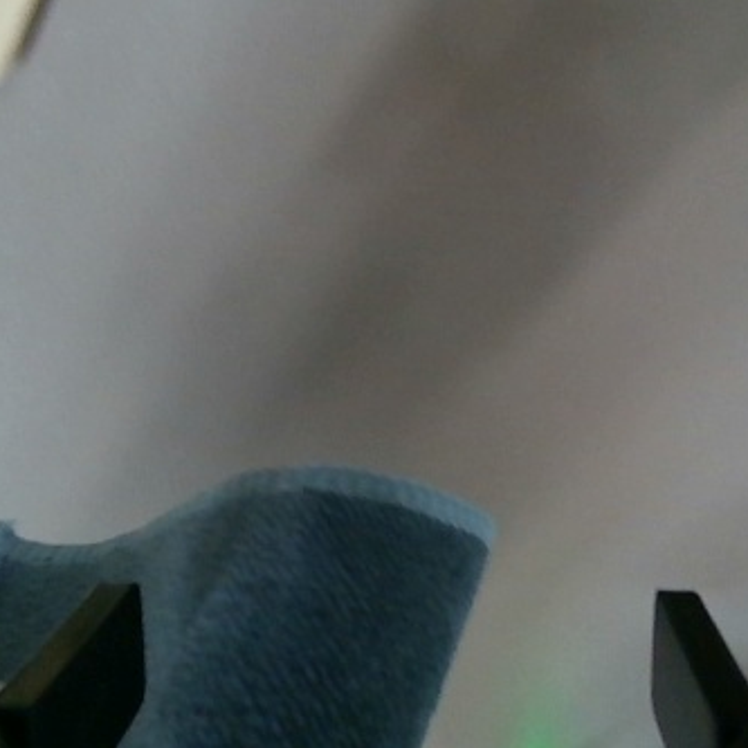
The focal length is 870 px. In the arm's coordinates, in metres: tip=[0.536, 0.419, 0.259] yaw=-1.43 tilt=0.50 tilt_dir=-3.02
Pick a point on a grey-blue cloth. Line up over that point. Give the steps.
Grey-blue cloth: at (308, 594)
Where the gripper would land: (409, 518)
Offset right in the picture ≈ -0.018 m
Offset up in the picture ≈ 0.000 m
Picture right, in the arm's axes = (cos(yaw), sin(yaw)) = (cos(-1.43), sin(-1.43)) = (0.140, -0.990)
Picture up, in the arm's axes = (-sin(yaw), cos(yaw)) = (0.990, 0.140)
Move = offset right × picture right + offset up × picture up = -0.018 × (0.140, -0.990) + 0.000 × (0.990, 0.140) = (-0.003, 0.018) m
Goal = tip + move = (0.536, 0.419) + (-0.003, 0.018) = (0.533, 0.437) m
Length of the move = √((-0.003)² + 0.018²) = 0.018 m
Lined up already (within 0.02 m)? 0.018 < 0.02, so yes
